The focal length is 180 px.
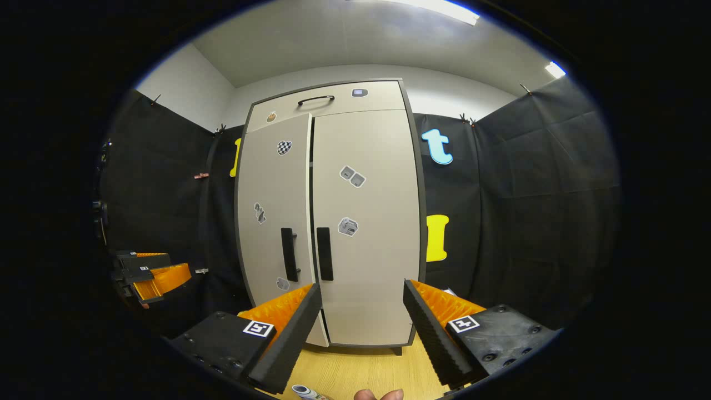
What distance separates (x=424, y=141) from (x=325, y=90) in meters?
0.819

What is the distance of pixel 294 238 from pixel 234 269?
36.69 inches

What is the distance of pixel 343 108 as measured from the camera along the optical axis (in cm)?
46.2

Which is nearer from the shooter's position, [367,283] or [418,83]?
[367,283]

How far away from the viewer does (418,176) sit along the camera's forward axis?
403 millimetres

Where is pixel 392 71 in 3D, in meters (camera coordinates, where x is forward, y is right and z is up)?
(1.312, 0.372, 1.526)

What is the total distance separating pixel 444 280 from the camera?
3.232ft

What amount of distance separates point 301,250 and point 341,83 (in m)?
0.595

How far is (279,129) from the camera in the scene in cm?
36.1

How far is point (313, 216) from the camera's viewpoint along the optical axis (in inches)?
14.70

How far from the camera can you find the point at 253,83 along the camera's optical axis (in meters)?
1.112

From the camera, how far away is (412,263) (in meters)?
0.382

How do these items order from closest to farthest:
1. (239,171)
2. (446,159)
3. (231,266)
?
(239,171), (231,266), (446,159)

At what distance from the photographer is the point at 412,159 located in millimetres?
403

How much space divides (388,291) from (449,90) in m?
2.079

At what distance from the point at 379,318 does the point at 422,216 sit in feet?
1.029

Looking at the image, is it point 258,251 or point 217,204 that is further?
point 217,204

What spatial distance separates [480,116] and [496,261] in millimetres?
1443

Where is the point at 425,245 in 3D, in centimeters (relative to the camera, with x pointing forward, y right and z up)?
(39.3, 16.4, -11.3)

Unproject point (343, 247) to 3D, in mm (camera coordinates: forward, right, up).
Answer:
(370, -29, -105)

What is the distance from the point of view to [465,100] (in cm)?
129.6

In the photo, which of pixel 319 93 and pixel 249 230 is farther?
pixel 319 93

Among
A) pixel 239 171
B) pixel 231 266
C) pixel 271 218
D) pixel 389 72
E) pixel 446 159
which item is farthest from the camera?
pixel 389 72
